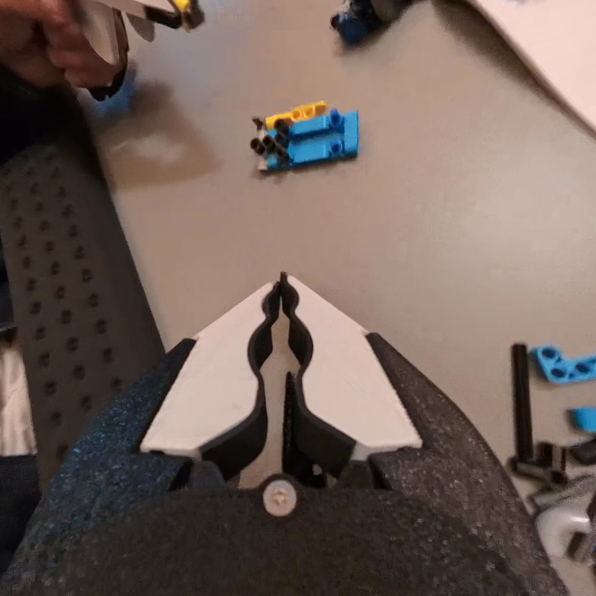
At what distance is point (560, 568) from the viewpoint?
0.11 meters

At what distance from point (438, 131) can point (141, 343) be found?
0.22 metres

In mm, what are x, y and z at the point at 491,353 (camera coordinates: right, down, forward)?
(87, 26, 137)

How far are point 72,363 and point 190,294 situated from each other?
3.50 inches

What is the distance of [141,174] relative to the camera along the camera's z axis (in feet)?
0.78

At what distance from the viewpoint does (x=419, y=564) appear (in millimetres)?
43

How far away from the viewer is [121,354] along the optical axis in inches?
7.09

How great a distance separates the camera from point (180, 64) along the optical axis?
0.821 ft

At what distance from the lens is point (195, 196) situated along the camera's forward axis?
215 mm

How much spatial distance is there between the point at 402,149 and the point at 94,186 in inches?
9.25

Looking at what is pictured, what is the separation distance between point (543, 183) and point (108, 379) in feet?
0.85

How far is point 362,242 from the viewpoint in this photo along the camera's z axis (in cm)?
16.8

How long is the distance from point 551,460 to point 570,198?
0.372 ft

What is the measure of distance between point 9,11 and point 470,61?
269 millimetres

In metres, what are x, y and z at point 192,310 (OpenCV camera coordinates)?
(-0.073, 0.008, 0.194)

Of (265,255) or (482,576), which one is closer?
(482,576)

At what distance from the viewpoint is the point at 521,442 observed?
0.12 metres

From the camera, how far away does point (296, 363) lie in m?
0.16

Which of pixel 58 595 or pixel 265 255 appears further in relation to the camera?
pixel 265 255

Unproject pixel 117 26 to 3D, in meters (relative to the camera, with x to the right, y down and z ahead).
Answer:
(-0.130, -0.193, 0.210)
